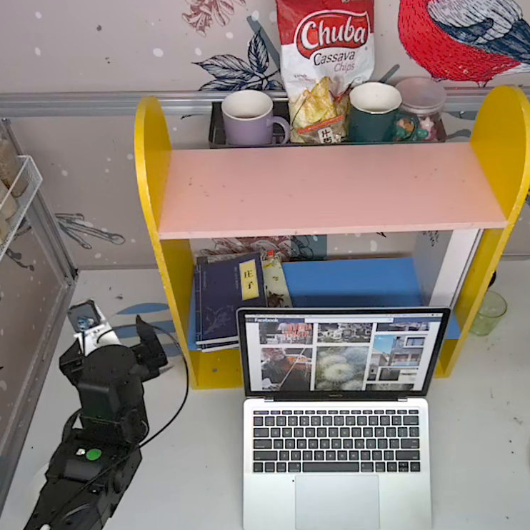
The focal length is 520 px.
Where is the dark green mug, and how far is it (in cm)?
(375, 103), 86.3 cm
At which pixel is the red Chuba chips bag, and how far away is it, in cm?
(325, 31), 79.4 cm
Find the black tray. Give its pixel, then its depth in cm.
(216, 129), 86.9 cm
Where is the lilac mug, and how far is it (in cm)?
(248, 119), 82.4 cm
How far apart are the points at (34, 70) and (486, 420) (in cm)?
103.1
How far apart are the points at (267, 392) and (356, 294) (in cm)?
26.7
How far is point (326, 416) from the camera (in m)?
0.855
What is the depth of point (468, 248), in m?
0.837
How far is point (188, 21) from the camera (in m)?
0.872
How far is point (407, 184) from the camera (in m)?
0.783
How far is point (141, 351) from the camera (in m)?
0.689
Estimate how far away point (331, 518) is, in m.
0.842
